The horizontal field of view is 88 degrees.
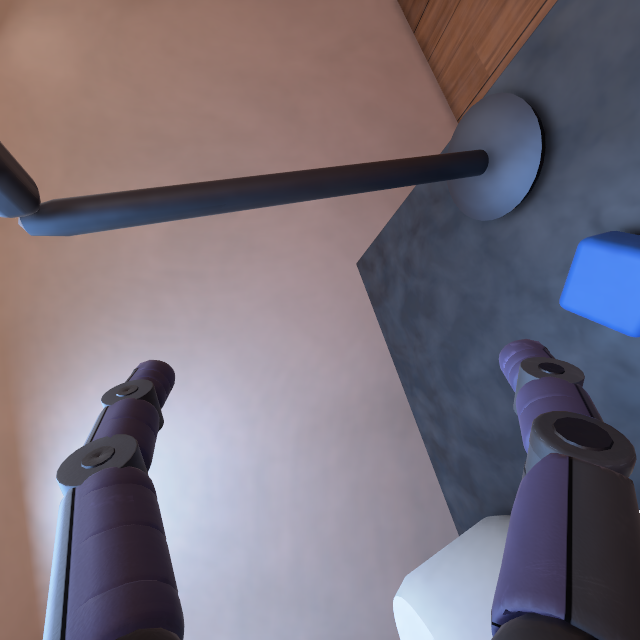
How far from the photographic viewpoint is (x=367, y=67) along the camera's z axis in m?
1.152

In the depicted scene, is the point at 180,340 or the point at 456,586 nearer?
the point at 456,586

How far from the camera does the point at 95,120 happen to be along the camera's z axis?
33.62 inches

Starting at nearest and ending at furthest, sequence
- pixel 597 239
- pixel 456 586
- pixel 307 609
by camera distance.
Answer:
pixel 597 239 < pixel 456 586 < pixel 307 609

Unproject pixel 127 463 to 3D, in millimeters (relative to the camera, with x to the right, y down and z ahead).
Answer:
(-47, 35, 80)

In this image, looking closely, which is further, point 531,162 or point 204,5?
point 204,5

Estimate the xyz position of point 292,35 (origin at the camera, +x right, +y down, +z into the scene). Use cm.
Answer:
(-9.3, -96.5, 111.0)

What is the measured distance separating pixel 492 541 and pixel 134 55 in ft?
4.438

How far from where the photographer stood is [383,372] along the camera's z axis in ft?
2.772

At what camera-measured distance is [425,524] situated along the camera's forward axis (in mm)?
763

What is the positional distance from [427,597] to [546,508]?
32.6 centimetres

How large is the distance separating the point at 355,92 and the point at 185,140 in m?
0.597

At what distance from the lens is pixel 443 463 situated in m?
0.467

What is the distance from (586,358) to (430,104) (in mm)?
1242

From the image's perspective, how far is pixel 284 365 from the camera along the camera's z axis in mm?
790

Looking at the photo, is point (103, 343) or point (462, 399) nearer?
point (462, 399)

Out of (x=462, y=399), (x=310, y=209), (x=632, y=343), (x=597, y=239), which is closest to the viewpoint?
(x=597, y=239)

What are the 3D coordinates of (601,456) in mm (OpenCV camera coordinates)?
(60, 29, 70)

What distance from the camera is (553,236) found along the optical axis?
247 millimetres

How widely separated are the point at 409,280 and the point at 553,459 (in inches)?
14.87

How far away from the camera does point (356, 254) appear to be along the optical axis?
0.926 m

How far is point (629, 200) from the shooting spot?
0.657 feet

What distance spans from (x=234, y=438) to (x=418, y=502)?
0.457m
